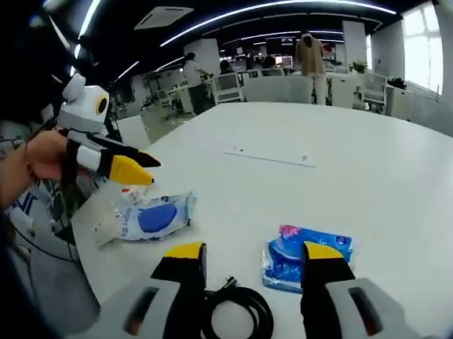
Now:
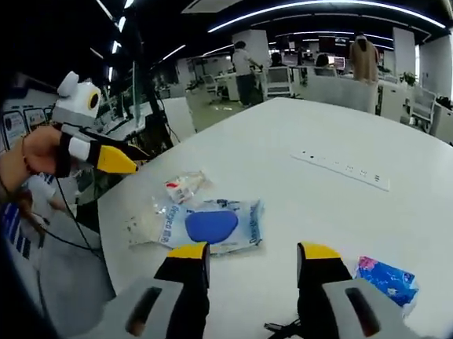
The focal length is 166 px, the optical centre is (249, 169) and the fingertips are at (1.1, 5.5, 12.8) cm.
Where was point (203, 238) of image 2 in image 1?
[152, 228]
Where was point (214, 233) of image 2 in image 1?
[159, 222]
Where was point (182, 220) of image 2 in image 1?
[135, 218]
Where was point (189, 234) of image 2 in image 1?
[141, 227]
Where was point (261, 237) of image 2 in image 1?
[190, 218]
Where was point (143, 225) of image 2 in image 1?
[106, 226]
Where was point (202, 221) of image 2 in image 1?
[150, 215]
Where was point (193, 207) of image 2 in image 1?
[143, 206]
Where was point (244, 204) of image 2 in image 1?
[181, 196]
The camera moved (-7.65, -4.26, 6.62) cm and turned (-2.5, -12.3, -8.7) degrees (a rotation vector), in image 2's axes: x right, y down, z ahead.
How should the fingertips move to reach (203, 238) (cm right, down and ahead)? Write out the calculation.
Match in image 1: (152, 228)
Lens distortion: large, but it mostly cancels out here
With the camera's turn undone = (152, 228) rotated by (2.5, 12.3, 8.7) degrees = (190, 204)
Disparity in y = 204 - 238 = -34 px
Pixels from centre = 204 - 169 = 35 px
Depth = (focal length · move down - pixels from centre · move ahead) / disparity = (166 · (-4.26) - 35 · 6.62) / (-34) = (-707.16 - 231.7) / (-34) = -938.86 / (-34) = 27.6 cm
Right of the camera ≈ -8.5 cm
Down from the camera ≈ 12.5 cm
From the fingertips = (right, down, depth) - fingertips = (-8.5, 12.5, 27.6) - (1.1, 5.5, 12.8) = (-9.6, 7.0, 14.8) cm
Between the fingers? no
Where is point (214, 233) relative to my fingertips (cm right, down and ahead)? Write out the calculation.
Match in image 1: (159, 222)
Lens distortion: large, but it mostly cancels out here
With the camera's turn undone = (159, 222) rotated by (2.5, 12.3, 8.7) degrees = (196, 200)
Disparity in y = 200 - 233 = -33 px
Pixels from centre = 200 - 169 = 31 px
Depth = (focal length · move down - pixels from centre · move ahead) / disparity = (166 · (-4.26) - 31 · 6.62) / (-33) = (-707.16 - 205.22) / (-33) = -912.38 / (-33) = 27.6 cm
Right of the camera ≈ -6.3 cm
Down from the camera ≈ 11.4 cm
From the fingertips = (right, down, depth) - fingertips = (-6.3, 11.4, 27.6) - (1.1, 5.5, 12.8) = (-7.4, 5.9, 14.8) cm
Between the fingers? no
